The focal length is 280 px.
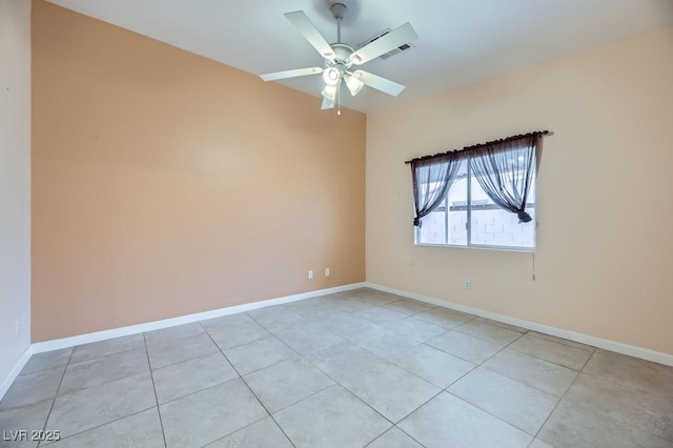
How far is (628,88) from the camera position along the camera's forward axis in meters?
2.71

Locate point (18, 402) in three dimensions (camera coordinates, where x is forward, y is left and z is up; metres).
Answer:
(1.90, 2.18, -1.22)

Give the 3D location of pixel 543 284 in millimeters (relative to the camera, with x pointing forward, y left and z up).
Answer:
(3205, -2387, -699)

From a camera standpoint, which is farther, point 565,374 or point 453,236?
point 453,236

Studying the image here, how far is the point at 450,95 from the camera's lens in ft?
13.2

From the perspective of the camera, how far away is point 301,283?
4.39 metres

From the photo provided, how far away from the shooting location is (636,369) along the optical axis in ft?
7.88

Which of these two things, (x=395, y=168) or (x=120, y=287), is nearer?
(x=120, y=287)

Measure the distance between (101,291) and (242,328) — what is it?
58.2 inches

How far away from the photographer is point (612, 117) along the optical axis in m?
2.79

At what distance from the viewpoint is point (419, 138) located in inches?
174

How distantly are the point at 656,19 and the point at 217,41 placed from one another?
166 inches

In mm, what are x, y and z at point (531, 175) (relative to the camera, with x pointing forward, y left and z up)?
(3219, -2263, 567)

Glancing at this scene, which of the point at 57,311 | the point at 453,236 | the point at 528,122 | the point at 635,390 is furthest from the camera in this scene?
the point at 453,236

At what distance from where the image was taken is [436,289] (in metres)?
4.18

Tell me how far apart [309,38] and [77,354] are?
11.4 ft

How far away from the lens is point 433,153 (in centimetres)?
423

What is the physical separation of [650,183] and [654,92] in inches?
33.5

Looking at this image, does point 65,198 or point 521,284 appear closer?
point 65,198

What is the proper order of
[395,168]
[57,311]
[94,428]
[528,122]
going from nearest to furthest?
[94,428], [57,311], [528,122], [395,168]

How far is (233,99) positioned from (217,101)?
23 cm

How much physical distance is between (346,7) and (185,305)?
3604 millimetres

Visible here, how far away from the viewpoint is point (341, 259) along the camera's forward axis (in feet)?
16.1
